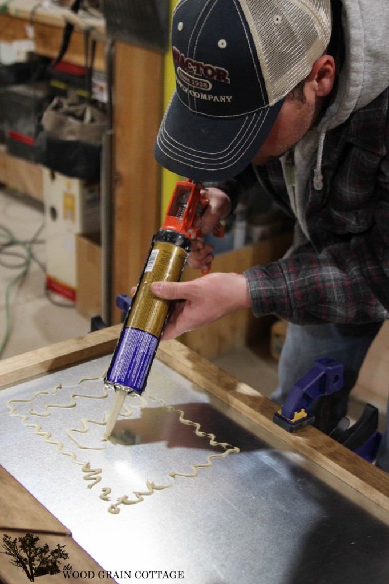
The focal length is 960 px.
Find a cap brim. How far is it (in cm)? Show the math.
Location: (210, 141)
Endpoints: (154, 148), (267, 134)
Span in pixels = sqrt((267 - 154)**2 + (148 - 134)**2) = 114 px
Real span ~ 15.6 cm
Depth = focal length * real span / span in pixels = 960 * 15.6 / 114 = 131.4 cm
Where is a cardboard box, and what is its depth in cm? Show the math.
Location: (67, 225)
Endpoints: (61, 294), (71, 178)
Span in pixels = sqrt((71 - 61)**2 + (294 - 178)**2) = 116 px
Real span ~ 34.0 cm
Depth = focal length * real span / span in pixels = 960 * 34.0 / 116 = 281.4 cm
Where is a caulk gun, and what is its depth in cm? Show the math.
Location: (148, 303)
Endpoints: (104, 436), (195, 184)
Span in pixels = sqrt((195 - 104)**2 + (436 - 184)**2) = 268 px
Real span ~ 37.6 cm
Depth = focal length * real span / span in pixels = 960 * 37.6 / 268 = 134.7 cm
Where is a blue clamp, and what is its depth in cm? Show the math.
Location: (308, 393)
Endpoints: (282, 427), (337, 362)
Span in pixels = sqrt((337 - 282)**2 + (427 - 362)**2) = 85 px
Real span ~ 12.6 cm
Depth = focal length * real span / span in pixels = 960 * 12.6 / 85 = 142.3 cm
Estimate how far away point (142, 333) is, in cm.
132.6
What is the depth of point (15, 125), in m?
3.097
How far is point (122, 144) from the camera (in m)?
2.318
